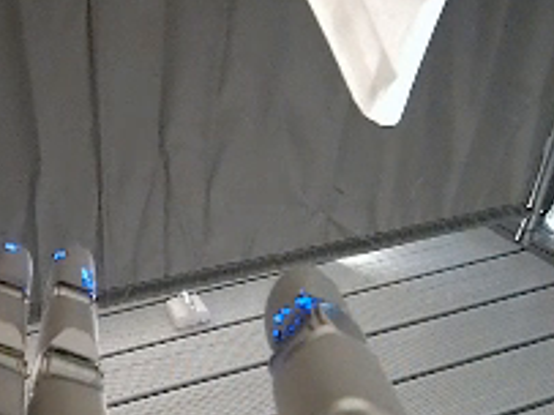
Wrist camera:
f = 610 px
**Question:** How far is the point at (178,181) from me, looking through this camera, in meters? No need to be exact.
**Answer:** 0.86

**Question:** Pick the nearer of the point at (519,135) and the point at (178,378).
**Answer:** point at (519,135)

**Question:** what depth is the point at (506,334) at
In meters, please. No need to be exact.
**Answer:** 2.18

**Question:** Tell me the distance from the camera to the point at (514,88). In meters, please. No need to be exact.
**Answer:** 1.12

